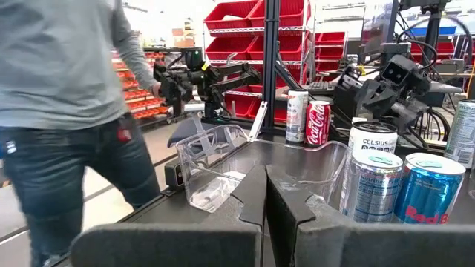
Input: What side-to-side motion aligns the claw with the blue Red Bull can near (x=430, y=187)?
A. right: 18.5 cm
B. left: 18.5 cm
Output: A
